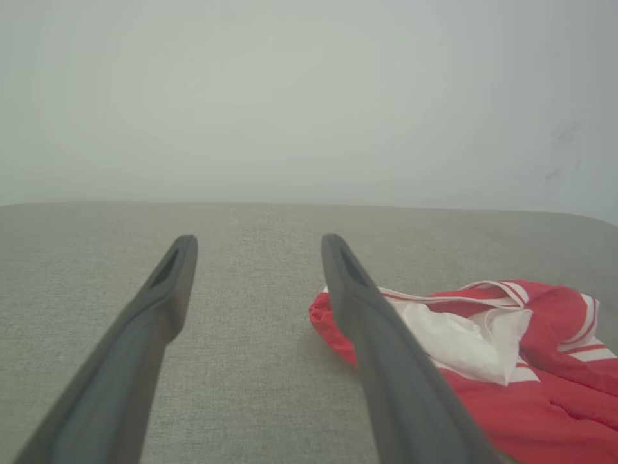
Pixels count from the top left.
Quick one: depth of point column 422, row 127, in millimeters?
644 millimeters
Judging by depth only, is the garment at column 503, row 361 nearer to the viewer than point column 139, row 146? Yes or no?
yes
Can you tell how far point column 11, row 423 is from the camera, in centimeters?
16.8 centimeters
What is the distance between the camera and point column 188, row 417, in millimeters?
194 millimeters
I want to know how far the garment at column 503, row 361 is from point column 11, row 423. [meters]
0.323 meters
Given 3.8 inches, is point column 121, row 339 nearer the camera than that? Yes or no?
yes
